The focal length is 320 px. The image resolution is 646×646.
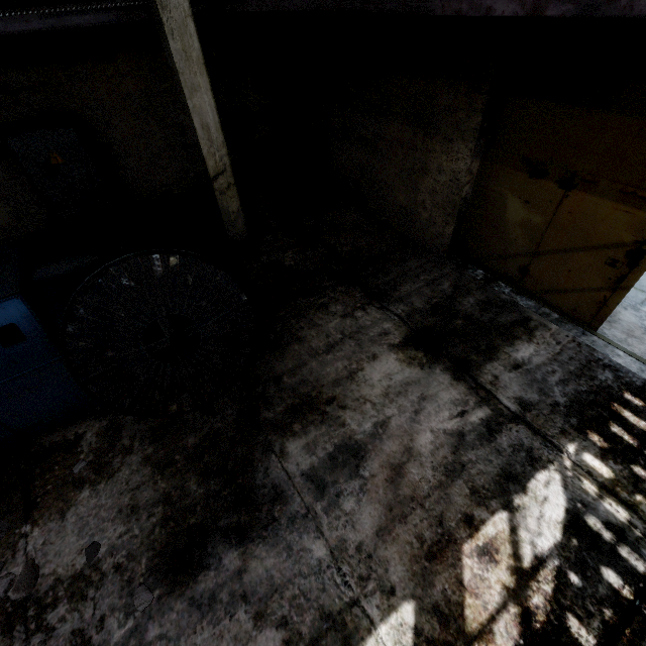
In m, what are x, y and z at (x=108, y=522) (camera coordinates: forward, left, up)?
(3.64, 2.42, -2.25)

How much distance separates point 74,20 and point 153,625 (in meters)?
7.56

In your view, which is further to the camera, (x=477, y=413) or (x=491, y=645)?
(x=477, y=413)

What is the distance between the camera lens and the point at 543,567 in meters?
3.14

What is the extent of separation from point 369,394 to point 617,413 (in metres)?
3.15

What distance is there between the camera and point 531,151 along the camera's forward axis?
4730mm

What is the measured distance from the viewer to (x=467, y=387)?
4.55 m

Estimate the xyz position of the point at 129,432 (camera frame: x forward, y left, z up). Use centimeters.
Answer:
(438, 262, -149)

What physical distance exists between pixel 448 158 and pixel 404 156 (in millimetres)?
1083

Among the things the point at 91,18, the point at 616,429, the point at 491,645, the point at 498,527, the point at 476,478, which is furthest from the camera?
the point at 91,18

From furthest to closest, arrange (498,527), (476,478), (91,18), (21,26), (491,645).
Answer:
1. (91,18)
2. (21,26)
3. (476,478)
4. (498,527)
5. (491,645)

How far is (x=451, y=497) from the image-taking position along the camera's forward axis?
3607mm

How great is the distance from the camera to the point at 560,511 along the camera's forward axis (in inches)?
136

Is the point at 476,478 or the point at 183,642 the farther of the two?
the point at 476,478

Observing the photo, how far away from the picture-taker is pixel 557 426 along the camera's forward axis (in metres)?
4.09

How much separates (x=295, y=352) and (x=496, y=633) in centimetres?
379

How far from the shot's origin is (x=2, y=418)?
4004 mm

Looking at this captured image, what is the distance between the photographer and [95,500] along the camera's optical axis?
3.81 metres

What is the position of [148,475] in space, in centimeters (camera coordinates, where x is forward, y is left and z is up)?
(397, 214, -188)

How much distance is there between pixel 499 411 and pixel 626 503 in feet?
4.75

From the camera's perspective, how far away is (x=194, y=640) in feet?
9.62

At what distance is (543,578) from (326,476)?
228 cm

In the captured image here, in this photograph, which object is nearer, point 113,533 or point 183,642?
point 183,642
